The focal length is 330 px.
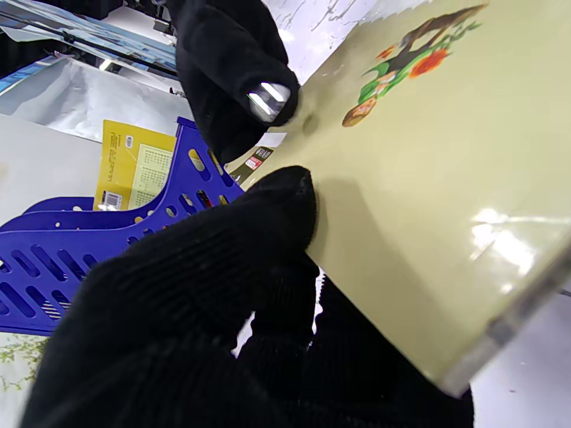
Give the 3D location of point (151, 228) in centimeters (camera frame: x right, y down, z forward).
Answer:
(-14.2, 1.6, 33.7)

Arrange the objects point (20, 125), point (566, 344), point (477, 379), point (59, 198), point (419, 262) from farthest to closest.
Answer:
point (20, 125) > point (59, 198) > point (477, 379) > point (566, 344) > point (419, 262)

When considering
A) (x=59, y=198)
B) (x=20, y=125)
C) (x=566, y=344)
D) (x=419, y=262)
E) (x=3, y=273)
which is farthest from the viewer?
(x=20, y=125)

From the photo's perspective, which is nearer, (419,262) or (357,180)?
(419,262)

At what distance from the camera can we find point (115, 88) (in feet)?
8.482

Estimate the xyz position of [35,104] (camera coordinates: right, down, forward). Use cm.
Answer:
(-170.6, -74.4, 214.1)

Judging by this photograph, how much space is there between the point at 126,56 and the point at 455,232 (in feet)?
5.746

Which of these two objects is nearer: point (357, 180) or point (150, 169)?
point (357, 180)

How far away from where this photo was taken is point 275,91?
0.144 metres

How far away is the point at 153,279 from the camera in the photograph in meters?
0.059

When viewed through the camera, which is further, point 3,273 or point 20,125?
point 20,125

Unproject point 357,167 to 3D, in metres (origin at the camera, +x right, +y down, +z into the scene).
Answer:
(0.024, -0.015, 0.112)

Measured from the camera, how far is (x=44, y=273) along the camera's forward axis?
1.045 ft

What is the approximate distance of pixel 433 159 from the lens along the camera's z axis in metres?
0.090

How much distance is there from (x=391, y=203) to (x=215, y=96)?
0.130 metres

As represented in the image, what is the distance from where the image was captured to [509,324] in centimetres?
6.1

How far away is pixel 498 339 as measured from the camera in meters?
0.061

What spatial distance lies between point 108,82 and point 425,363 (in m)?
3.172

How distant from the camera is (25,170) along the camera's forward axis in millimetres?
826

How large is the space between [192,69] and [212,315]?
0.155 meters

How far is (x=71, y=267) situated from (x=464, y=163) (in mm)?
368

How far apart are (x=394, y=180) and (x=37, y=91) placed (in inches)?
116.96

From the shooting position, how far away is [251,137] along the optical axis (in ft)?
0.631
